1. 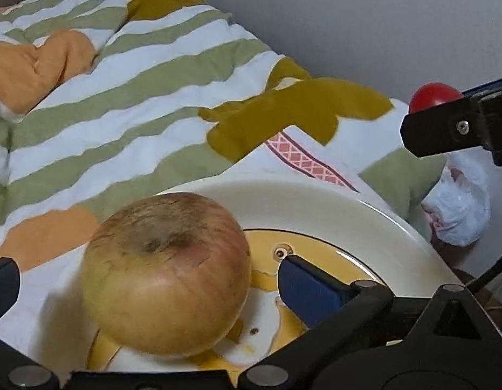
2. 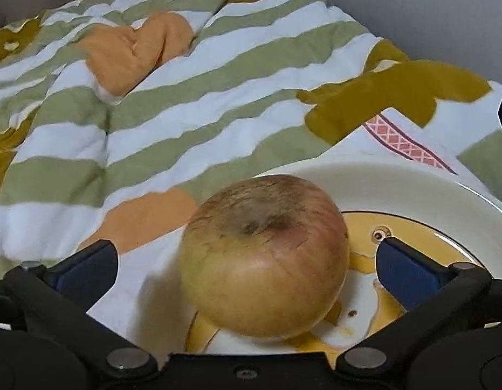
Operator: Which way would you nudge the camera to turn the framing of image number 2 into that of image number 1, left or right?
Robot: right
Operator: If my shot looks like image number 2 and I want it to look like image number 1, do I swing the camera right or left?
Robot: right
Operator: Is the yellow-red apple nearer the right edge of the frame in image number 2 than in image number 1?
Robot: yes
